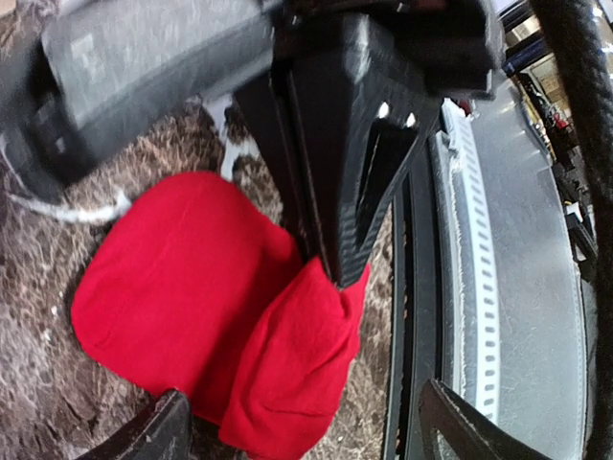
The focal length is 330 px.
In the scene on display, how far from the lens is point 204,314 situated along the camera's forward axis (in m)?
0.110

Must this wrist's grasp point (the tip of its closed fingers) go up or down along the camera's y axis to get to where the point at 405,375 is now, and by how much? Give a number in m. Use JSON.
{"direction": "down", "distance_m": 0.025}

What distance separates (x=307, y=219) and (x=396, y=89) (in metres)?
0.050

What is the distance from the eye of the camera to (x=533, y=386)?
9.33 inches

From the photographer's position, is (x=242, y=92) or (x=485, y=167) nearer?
(x=242, y=92)

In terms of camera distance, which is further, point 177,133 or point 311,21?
point 177,133

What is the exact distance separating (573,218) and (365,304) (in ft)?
1.946

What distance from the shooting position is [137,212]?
0.103 m

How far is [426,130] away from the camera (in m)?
0.112

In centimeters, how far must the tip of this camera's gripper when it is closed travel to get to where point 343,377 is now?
1.4

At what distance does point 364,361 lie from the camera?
0.479 ft

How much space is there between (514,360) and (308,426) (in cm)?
23.2

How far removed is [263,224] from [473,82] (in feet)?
0.309

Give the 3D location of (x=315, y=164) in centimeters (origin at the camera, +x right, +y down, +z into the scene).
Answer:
(0.5, -1.9, 9.1)

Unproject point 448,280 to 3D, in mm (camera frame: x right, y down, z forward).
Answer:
(98, 32, 198)

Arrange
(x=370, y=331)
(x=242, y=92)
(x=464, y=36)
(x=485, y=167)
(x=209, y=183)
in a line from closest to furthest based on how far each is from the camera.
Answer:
(x=464, y=36) < (x=242, y=92) < (x=209, y=183) < (x=370, y=331) < (x=485, y=167)

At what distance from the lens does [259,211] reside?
0.132m

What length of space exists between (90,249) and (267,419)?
0.263ft

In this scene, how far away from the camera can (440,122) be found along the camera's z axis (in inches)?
10.55

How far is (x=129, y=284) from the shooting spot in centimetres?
9.7

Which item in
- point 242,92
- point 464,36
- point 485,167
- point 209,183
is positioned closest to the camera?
point 464,36

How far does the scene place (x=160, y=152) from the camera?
123 mm

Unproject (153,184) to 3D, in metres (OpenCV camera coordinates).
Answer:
(-0.056, -0.018, 0.118)

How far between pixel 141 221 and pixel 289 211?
0.051m

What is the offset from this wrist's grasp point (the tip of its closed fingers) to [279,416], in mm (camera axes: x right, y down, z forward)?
(-8, 1, -7)

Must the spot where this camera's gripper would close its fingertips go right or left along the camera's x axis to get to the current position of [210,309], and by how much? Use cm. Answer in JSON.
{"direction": "left", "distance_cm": 3.3}

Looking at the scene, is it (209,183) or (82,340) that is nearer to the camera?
(82,340)
